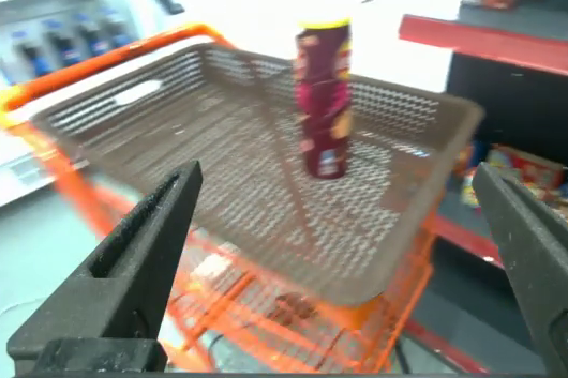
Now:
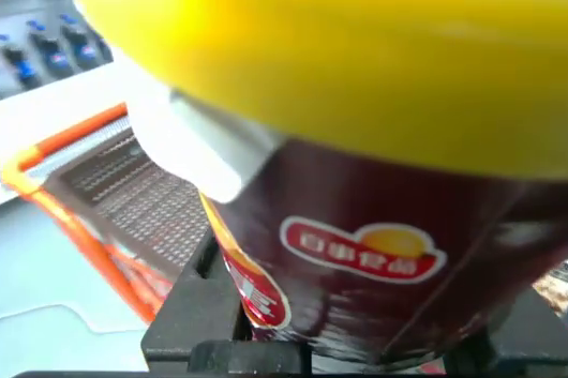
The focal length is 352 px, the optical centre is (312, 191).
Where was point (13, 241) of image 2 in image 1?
[28, 234]
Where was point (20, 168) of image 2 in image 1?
[6, 106]
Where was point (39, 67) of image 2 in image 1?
[54, 64]
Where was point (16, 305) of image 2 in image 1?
[29, 294]
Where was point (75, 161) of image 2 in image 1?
[63, 103]
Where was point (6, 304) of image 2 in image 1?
[20, 293]
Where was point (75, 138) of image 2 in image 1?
[64, 81]
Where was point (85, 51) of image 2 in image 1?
[97, 48]
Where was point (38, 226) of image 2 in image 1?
[52, 219]
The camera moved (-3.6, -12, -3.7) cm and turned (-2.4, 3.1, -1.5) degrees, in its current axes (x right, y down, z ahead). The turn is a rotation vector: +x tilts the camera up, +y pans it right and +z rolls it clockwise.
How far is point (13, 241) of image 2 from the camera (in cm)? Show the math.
In image 1: (28, 234)
Lens distortion: too large to triangulate
Depth ≈ 143.5 cm
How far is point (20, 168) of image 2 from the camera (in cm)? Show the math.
In image 1: (6, 106)
Lens distortion: too large to triangulate
Depth ≈ 50.4 cm
